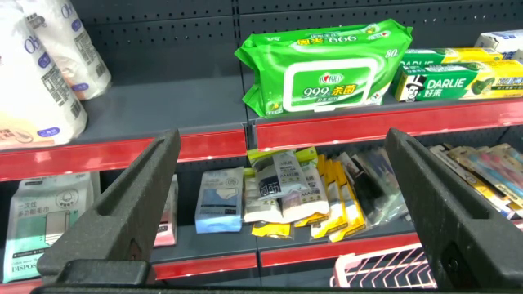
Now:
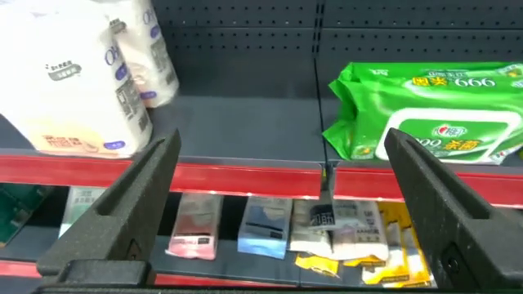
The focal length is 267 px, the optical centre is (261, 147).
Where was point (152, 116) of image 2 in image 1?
[86, 106]
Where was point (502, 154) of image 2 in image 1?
[378, 95]
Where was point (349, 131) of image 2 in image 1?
[261, 93]
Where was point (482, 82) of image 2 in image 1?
[348, 38]
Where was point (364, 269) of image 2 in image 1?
[312, 226]
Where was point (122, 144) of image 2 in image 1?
[57, 130]
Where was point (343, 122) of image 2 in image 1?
[256, 86]
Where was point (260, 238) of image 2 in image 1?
[216, 216]
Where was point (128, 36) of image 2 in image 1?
[49, 30]
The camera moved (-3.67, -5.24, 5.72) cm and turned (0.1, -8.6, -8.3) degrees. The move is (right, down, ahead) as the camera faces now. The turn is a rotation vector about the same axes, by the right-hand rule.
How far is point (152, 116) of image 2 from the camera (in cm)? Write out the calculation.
Same point in image 1: (86, 106)
Lens distortion: small
With the camera's turn undone = (86, 106) rotated by (-0.1, 8.6, 8.3) degrees = (145, 90)
Shift in y = 90 − 116 = -26 px
Pixels from centre = 90 − 147 = -57 px
Depth = (focal length × move down − pixels from centre × move ahead) ÷ shift = (267 × (-5.24) − (-57) × 5.72) ÷ (-26) = (-1399.08 − (-326.04)) ÷ (-26) = -1073.04 ÷ (-26) = 41.3 cm
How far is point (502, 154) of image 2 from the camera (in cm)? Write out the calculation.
Same point in image 1: (378, 95)
Lens distortion: small
With the camera's turn undone = (378, 95) rotated by (-0.1, 8.6, 8.3) degrees = (436, 113)
Shift in x = 436 − 502 = -66 px
Pixels from centre = 436 − 261 = 175 px
Depth = (focal length × move right − pixels from centre × move ahead) ÷ shift = (267 × (-3.67) − 175 × 5.72) ÷ (-66) = (-979.89 − 1001) ÷ (-66) = -1980.89 ÷ (-66) = 30.0 cm
